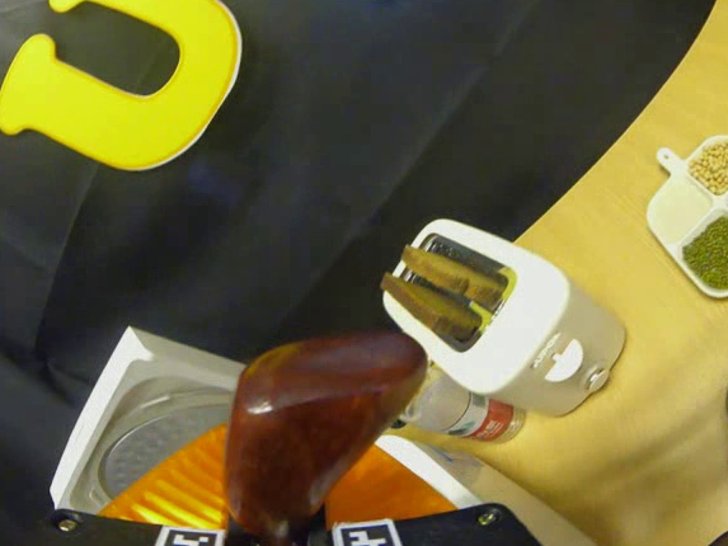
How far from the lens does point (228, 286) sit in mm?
583

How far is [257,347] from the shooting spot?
2.154 feet

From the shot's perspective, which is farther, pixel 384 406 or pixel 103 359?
pixel 103 359

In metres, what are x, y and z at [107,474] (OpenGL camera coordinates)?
(-0.173, -0.173, -0.219)

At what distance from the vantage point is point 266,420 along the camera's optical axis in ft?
0.202

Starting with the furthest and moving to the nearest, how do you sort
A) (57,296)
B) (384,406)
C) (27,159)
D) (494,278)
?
(57,296), (27,159), (494,278), (384,406)

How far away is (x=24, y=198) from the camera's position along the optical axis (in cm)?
43.7

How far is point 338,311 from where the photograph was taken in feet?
2.092

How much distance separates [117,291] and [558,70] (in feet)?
2.476

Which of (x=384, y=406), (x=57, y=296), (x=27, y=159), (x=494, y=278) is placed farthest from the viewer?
(x=57, y=296)

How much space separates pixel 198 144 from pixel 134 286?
27.8 cm

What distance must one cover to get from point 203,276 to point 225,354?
179 mm

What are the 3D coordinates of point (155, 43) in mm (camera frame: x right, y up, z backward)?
(-232, 309, -364)

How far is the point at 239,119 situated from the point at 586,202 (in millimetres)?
453

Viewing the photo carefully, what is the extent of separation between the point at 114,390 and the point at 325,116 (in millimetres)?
410

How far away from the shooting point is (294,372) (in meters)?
0.065

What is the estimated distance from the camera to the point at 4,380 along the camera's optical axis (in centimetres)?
54.7

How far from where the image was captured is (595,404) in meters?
0.341

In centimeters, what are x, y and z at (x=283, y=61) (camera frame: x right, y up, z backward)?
(-8.3, 28.2, -41.4)

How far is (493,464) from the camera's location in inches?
15.53

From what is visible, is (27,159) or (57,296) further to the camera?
(57,296)

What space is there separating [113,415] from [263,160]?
38.4 centimetres
